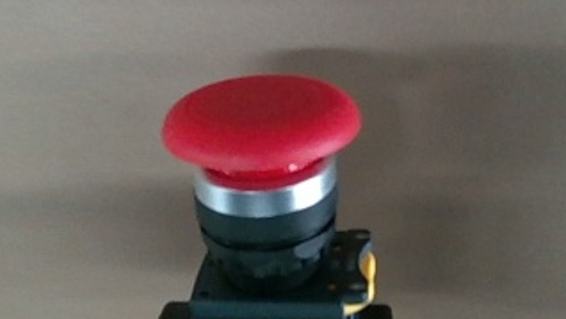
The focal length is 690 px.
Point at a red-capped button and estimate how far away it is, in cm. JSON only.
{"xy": [257, 129], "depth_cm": 13.9}
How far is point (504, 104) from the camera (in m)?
0.188
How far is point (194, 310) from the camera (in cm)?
14.6
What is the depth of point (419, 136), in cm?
19.4
